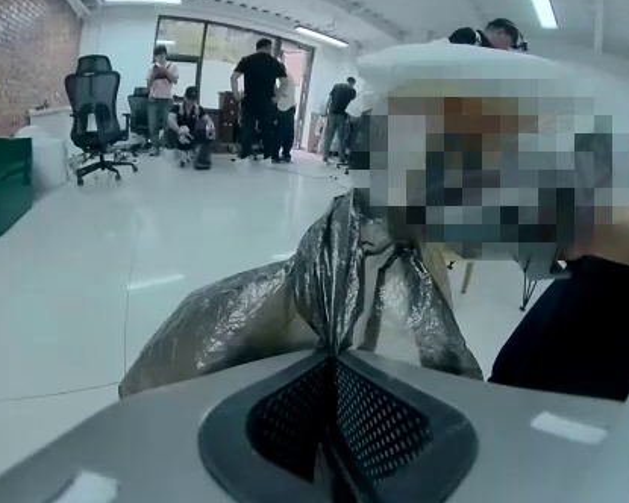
I want to know how far point (291,29) is from the camera. I need it in meters. No need to be exact. Leave out the unit.
3.6
Can you tell how far point (291,120) is from the camera in meters? No need to be exact. Leave out the unit.
3.1
Give me the depth of point (179,250). I need it in meters. No need to be exact. Leave out the unit.
1.0
closest to cam between point (222,105) and point (259,73)?
point (259,73)
